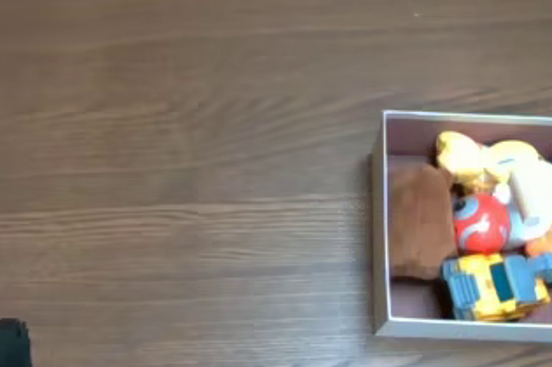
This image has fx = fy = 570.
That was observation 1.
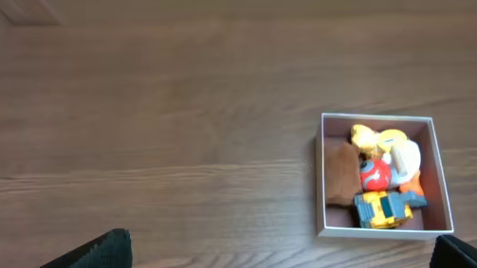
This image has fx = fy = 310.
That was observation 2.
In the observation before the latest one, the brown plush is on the right.
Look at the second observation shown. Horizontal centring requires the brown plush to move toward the left.
